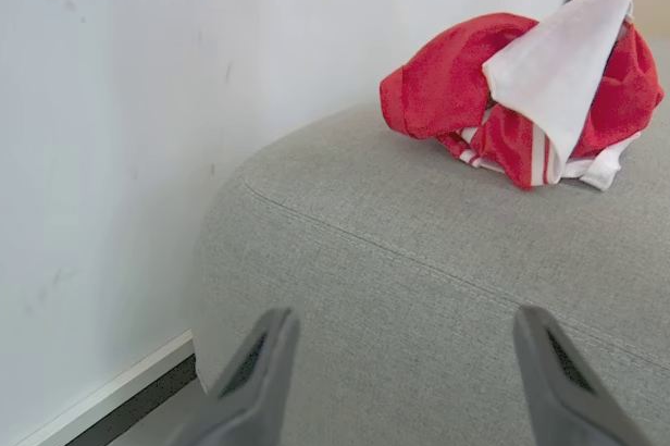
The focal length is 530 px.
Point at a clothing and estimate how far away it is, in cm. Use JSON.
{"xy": [529, 93], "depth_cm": 36.5}
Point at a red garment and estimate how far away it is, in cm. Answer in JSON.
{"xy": [437, 103], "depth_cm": 38.6}
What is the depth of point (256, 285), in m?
0.392
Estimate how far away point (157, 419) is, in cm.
60.5
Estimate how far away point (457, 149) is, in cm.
39.7
